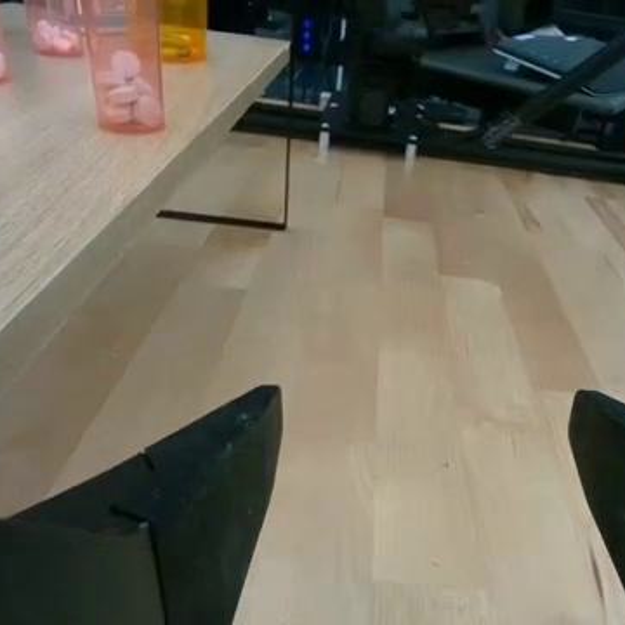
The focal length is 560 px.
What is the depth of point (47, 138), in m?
0.184
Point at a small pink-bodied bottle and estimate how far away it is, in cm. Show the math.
Location: (124, 92)
Opposite edges: (91, 68), (160, 64)
Span in the image = √((160 - 91)² + (68 - 64)²) = 69 px
Actual span ≈ 2.3 cm
Distance from the camera = focal length × actual span / span in the image = 560 × 2.3 / 69 = 18.7 cm
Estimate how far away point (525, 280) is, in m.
0.486
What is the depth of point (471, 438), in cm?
31.1
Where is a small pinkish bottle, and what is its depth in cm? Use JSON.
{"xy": [63, 37], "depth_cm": 28.0}
